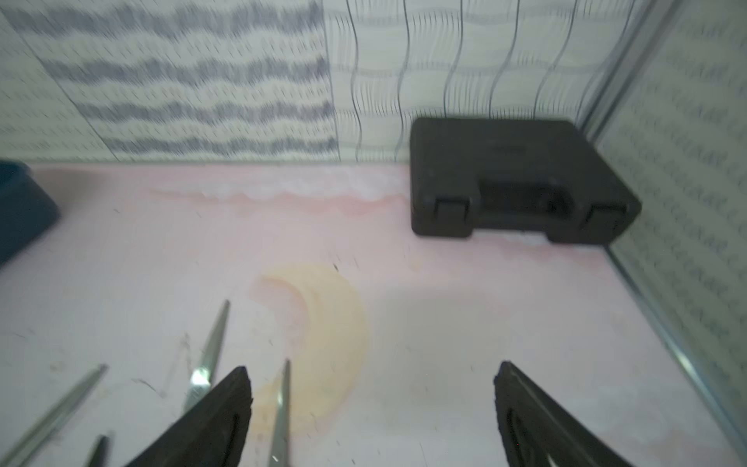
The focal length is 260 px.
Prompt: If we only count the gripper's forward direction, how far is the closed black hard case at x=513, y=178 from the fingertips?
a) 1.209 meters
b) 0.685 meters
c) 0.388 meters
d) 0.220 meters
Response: d

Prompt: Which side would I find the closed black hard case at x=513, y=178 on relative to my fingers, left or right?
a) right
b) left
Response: a

